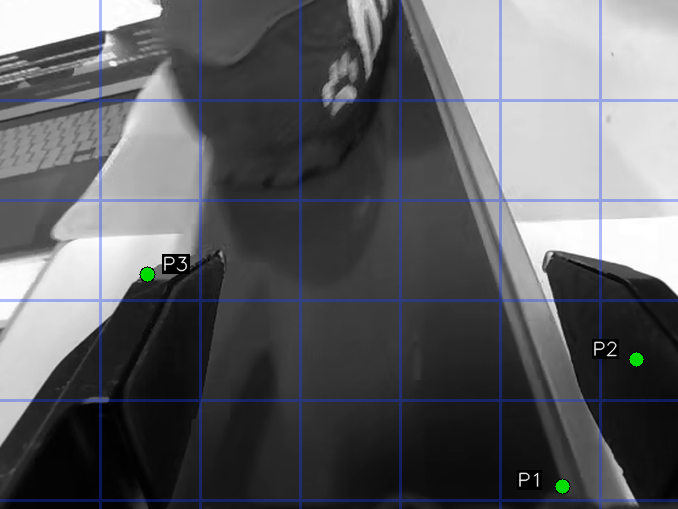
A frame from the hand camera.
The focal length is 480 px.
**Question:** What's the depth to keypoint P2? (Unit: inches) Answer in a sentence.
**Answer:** The photo places keypoint P2 at a depth of 2.9in.

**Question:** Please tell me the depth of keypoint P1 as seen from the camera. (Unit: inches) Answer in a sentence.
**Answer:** Along the camera's viewing axis, keypoint P1 is 3.5in out.

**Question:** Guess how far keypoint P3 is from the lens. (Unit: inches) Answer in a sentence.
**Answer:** The distance from the camera to keypoint P3 comes out to 3.2in.

